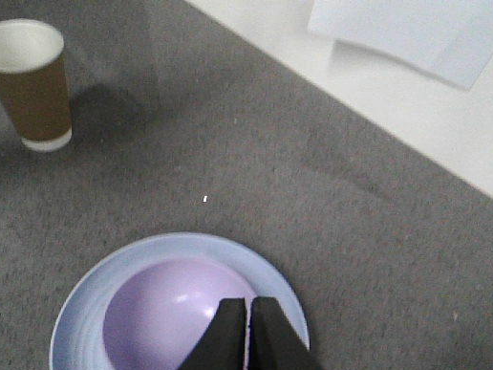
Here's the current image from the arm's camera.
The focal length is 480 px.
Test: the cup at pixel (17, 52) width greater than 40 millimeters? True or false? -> True.
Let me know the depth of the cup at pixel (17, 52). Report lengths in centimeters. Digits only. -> 54.3
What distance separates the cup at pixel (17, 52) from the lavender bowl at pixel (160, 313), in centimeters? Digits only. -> 34.3
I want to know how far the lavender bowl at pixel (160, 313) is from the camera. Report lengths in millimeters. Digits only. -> 450
